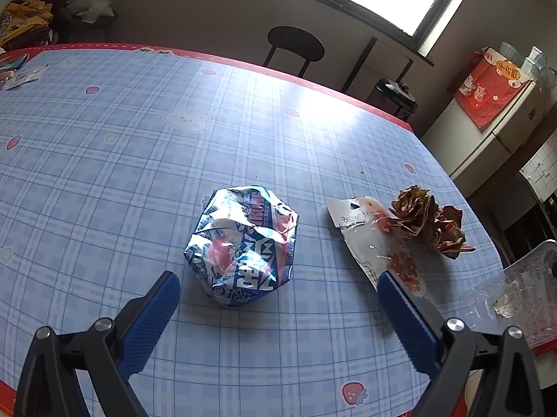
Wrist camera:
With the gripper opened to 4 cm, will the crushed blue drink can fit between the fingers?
no
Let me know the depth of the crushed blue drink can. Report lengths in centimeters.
Approximately 20.7 cm.
